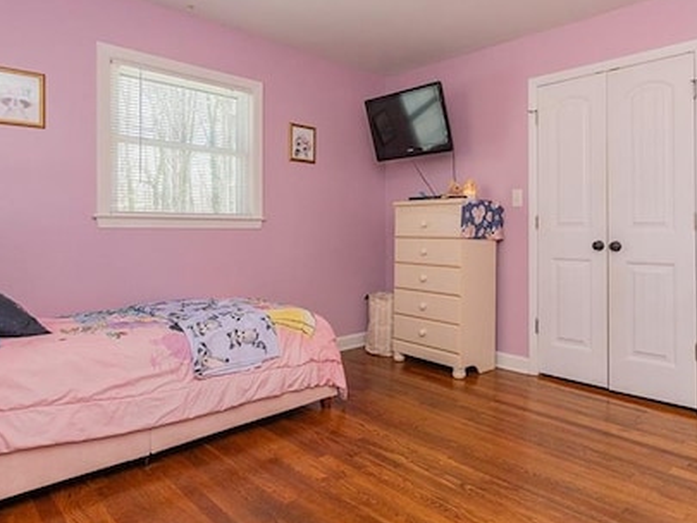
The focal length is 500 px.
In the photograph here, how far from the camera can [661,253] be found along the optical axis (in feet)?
8.84

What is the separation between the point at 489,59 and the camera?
358cm

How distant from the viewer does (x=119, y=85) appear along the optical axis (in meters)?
3.20

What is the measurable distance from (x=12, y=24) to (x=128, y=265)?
4.55 ft

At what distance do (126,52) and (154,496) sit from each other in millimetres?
2432

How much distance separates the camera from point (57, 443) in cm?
216

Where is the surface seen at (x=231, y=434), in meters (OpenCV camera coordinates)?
(-0.56, 0.86, 2.73)

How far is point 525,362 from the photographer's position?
11.4ft

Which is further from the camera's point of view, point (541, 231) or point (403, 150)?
point (403, 150)

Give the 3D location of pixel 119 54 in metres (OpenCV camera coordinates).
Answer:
(-1.32, -1.23, 3.13)

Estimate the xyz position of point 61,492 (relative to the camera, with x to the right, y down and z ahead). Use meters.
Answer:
(-1.08, 0.88, 2.23)

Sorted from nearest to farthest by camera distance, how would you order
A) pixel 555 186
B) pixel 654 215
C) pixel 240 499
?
pixel 240 499, pixel 654 215, pixel 555 186

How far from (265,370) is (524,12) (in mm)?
2603

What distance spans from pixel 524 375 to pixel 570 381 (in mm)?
321

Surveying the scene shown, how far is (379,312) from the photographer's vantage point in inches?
160

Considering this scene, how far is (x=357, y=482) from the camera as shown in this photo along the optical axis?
6.92ft

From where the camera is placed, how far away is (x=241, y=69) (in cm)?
361

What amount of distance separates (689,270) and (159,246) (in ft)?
10.4

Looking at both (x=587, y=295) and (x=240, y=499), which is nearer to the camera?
(x=240, y=499)

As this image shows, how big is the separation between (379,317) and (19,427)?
8.02 ft

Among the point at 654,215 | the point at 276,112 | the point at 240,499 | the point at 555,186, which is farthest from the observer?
the point at 276,112

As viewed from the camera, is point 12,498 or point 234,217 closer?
point 12,498

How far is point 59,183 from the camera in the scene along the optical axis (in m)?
3.00
